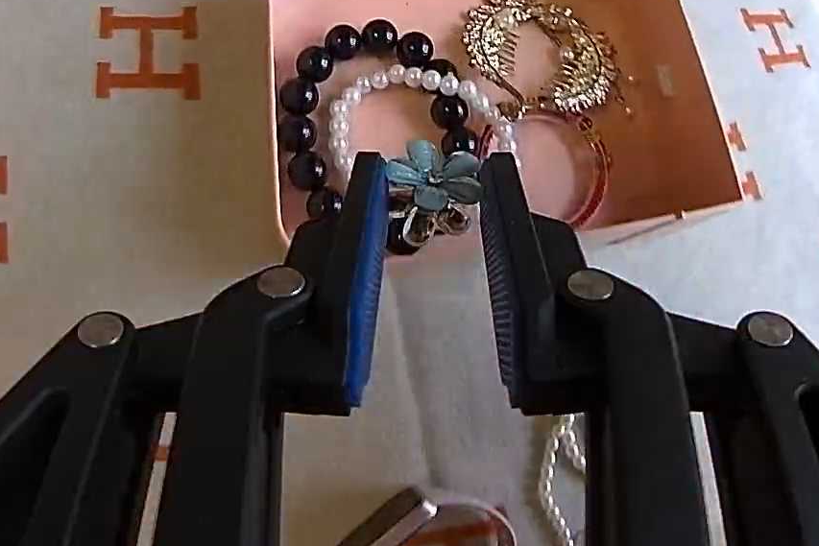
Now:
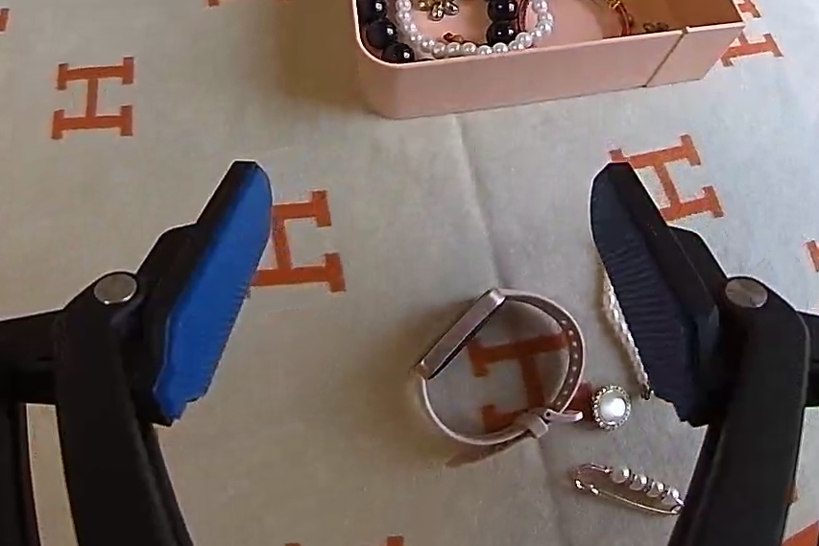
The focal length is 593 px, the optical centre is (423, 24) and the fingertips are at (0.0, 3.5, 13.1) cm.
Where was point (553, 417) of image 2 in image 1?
out of view
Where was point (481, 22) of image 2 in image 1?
[432, 158]
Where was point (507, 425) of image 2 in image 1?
out of view
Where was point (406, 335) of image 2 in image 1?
[327, 513]
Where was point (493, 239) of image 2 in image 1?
[424, 426]
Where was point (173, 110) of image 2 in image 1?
[53, 237]
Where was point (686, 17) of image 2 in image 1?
[675, 170]
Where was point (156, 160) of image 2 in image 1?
[36, 299]
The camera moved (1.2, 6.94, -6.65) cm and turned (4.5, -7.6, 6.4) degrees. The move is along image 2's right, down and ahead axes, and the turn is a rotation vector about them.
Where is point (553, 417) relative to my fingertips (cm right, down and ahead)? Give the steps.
Match in image 1: out of view, so can't triangulate
Depth by eye ≈ 17.5 cm
Right of the camera ≈ 4.7 cm
Down from the camera ≈ 14.2 cm
From the fingertips = (right, down, depth) - fingertips = (4.7, 14.2, 17.5) - (0.0, 3.5, 13.1) = (4.7, 10.7, 4.4) cm
Between the fingers? no
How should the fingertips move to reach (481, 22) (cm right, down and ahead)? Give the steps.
Match in image 1: (432, 158)
Lens distortion: small
With the camera's turn undone = (432, 158) rotated by (-4.5, 7.6, -6.4) degrees = (530, 204)
Disparity in y = 204 - 22 = 182 px
Pixels from centre = 204 - 24 = 180 px
Depth = (focal length * move down - pixels from centre * move ahead) / disparity = (593 * 6.94 - 180 * (-6.65)) / 182 = (4115.42 - (-1197)) / 182 = 5312.42 / 182 = 29.2 cm
Right of the camera = (x - centre x) * depth / focal length = (481 - 423) * 29.2 / 593 = 2.9 cm
Down from the camera = (y - centre y) * depth / focal length = (22 - 24) * 29.2 / 593 = -0.1 cm
From the fingertips = (right, down, depth) - fingertips = (2.9, -0.1, 29.2) - (0.0, 3.5, 13.1) = (2.9, -3.6, 16.1) cm
Between the fingers? no
